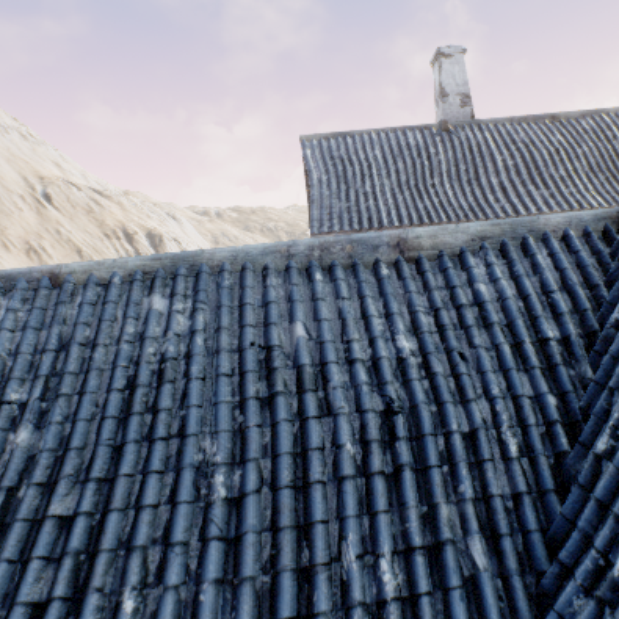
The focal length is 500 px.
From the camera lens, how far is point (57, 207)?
68.5 m

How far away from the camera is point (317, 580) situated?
9.94 feet

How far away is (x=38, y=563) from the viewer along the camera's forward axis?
3232 millimetres

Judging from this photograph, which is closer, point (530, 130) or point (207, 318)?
point (207, 318)

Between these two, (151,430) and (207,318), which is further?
(207,318)

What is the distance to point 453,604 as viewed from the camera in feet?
9.52

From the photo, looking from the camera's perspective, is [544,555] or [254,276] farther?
[254,276]

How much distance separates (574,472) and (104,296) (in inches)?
145

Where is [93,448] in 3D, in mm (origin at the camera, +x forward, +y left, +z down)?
(3616, 1426, 899)

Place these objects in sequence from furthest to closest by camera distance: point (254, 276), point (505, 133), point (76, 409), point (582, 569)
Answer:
1. point (505, 133)
2. point (254, 276)
3. point (76, 409)
4. point (582, 569)

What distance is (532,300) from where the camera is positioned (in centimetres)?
382

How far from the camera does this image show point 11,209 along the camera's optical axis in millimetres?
63373

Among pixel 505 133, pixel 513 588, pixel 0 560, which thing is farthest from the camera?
pixel 505 133

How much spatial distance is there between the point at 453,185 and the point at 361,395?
10.3 m

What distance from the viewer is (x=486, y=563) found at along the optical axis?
302 centimetres

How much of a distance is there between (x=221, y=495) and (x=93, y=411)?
44.7 inches

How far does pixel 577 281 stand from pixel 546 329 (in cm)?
60

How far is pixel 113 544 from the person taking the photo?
3267 millimetres

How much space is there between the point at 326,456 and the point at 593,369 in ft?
6.47

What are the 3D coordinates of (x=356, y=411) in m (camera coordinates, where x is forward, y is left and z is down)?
(3.53, -0.33, 0.67)

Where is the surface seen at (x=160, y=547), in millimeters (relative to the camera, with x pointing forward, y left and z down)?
(3261, 866, 1383)

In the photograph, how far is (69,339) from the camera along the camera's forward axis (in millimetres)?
4053

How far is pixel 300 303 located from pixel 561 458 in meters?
2.12
